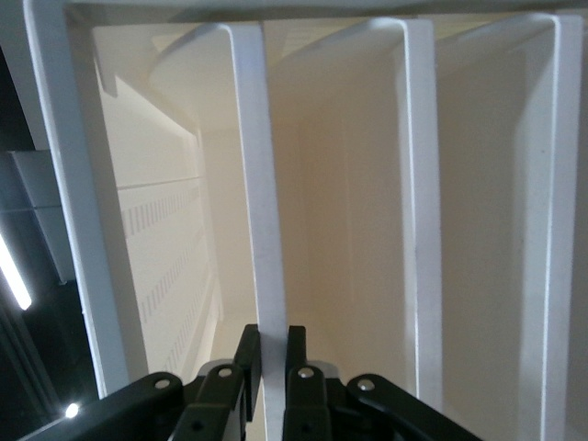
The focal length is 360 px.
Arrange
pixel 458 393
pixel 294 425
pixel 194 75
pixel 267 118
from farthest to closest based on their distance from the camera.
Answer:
pixel 458 393, pixel 194 75, pixel 267 118, pixel 294 425

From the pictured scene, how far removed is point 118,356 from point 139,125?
12.4 centimetres

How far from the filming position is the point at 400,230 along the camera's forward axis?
165 mm

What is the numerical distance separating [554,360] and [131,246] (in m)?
0.218

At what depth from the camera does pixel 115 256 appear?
13.8cm

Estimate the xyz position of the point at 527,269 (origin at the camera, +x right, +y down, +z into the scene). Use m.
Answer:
(0.121, 0.024, 0.186)

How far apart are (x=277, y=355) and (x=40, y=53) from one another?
0.138m

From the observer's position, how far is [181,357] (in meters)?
0.262

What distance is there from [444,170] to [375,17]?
13.5 centimetres

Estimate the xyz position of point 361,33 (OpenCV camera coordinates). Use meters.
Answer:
(0.026, -0.078, 0.144)

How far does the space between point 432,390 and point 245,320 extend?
14.06 inches

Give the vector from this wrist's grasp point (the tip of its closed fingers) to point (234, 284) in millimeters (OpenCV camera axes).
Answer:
(-76, 21, 332)

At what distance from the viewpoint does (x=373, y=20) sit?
0.459 ft

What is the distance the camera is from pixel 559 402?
0.181 meters

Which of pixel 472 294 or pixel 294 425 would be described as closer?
pixel 294 425

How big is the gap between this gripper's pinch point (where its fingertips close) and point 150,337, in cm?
7.6

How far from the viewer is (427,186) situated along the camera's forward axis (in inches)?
5.78

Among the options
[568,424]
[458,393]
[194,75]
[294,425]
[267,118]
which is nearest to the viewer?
[294,425]

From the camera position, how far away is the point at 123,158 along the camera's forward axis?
0.547 ft

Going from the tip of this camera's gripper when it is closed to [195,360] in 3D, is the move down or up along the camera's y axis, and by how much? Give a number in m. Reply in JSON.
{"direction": "down", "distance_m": 0.056}

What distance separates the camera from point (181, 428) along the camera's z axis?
0.087 metres

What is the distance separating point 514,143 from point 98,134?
197 mm

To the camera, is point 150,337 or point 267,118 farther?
point 150,337

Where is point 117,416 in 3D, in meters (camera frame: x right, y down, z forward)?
(-0.049, 0.053, 0.096)

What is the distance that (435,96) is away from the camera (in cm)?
14.2

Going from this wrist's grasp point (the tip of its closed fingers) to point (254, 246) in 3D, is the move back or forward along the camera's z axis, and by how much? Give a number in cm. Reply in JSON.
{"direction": "back", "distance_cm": 2.4}

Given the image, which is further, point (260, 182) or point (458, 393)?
point (458, 393)
